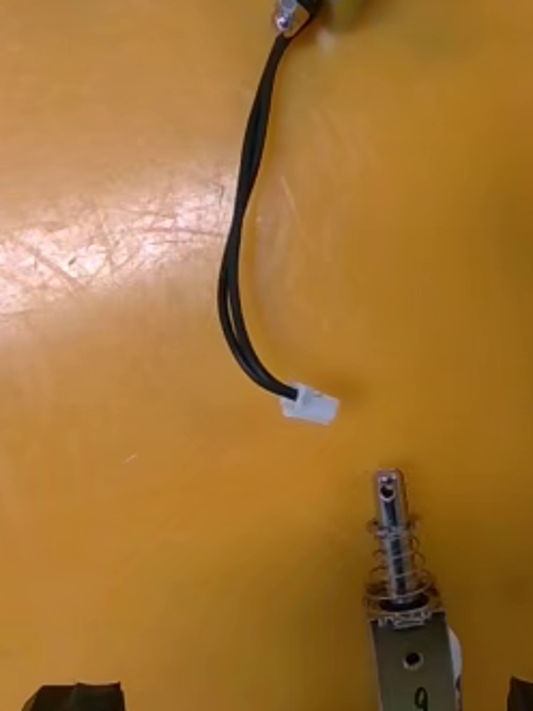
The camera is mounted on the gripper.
How far does the point at (355, 703) lie from the point of view of this shot?
[A] 6.3 in
[B] 8.8 in
A
distance camera the point at (31, 245)
[A] 6.0 in
[B] 4.1 in
[C] 2.9 in
[D] 2.0 in
A
what is distance between the point at (390, 587) and the point at (355, 703)
[A] 0.5 in
[B] 1.1 in
B
